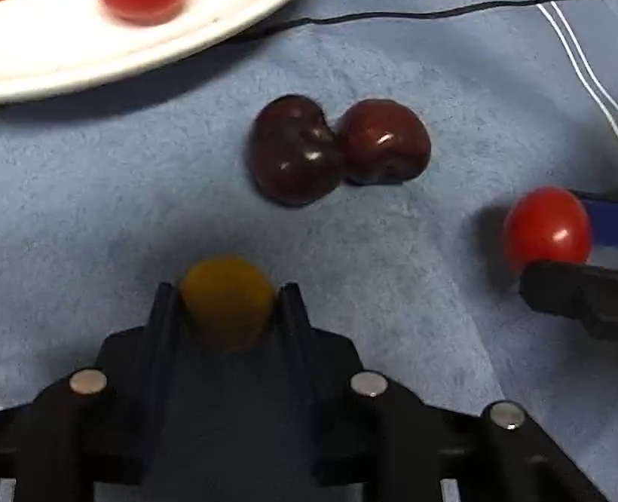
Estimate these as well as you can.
Please estimate how far the surface at (175, 158) lies from the surface at (231, 41). A rough figure will do.
50 mm

Does the surface at (224, 361) fall at a range of less than 100 mm from the camera?
no

Estimate depth: the surface at (562, 59). A rough figure will do.
200 mm

From the camera, how far is the surface at (515, 176)? A rough figure will do.
172 mm

What distance is the surface at (547, 372) from the camera at? A rough figure will do.
159 mm

How far off is the surface at (147, 254) from the surface at (547, 372)? A rough figure will do.
152 mm

Let me know the depth of the surface at (231, 41). A rough figure will do.
152 mm

Looking at this photo, what's the depth of the surface at (175, 158)? A rough figure will do.
141 mm

